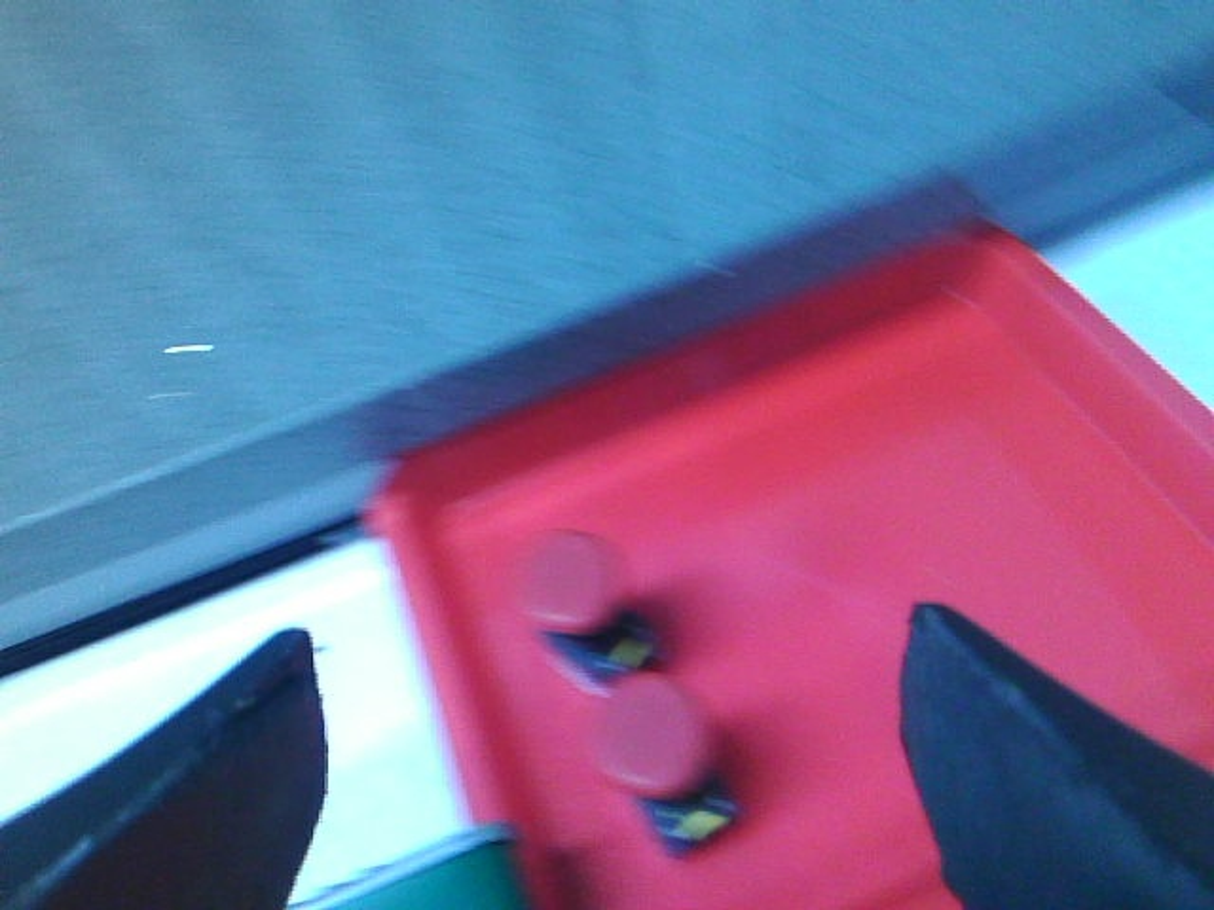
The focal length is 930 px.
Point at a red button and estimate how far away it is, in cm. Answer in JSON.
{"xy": [655, 738], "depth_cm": 28.4}
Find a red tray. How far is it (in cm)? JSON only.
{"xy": [934, 427], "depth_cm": 41.9}
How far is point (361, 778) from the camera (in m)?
0.374
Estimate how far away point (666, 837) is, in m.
0.310
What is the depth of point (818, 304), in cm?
41.8
